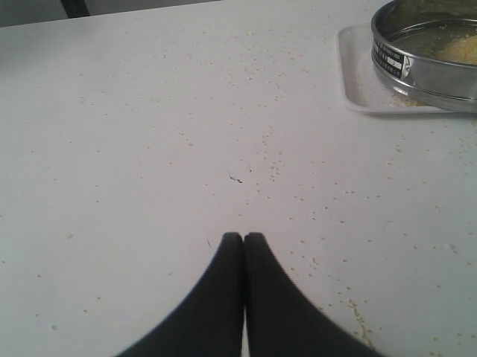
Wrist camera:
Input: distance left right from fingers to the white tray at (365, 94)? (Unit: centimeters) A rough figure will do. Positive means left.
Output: -14
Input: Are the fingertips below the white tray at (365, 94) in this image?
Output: yes
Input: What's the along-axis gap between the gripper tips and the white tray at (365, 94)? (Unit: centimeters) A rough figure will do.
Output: 30
